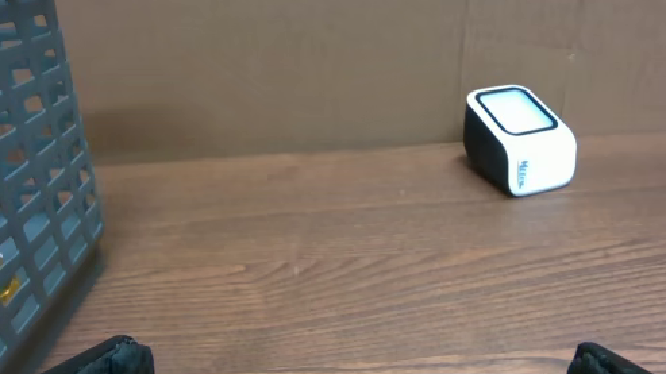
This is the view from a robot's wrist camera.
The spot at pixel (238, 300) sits 363 millimeters from the camera.
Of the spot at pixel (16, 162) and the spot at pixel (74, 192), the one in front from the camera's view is the spot at pixel (16, 162).
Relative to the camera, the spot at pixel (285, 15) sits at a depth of 561 millimeters.
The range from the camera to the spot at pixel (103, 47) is 591 millimeters.
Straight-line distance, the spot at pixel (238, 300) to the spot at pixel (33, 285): 141 millimeters.
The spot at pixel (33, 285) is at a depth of 288 millimeters.
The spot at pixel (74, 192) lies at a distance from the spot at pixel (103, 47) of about 322 millimeters.
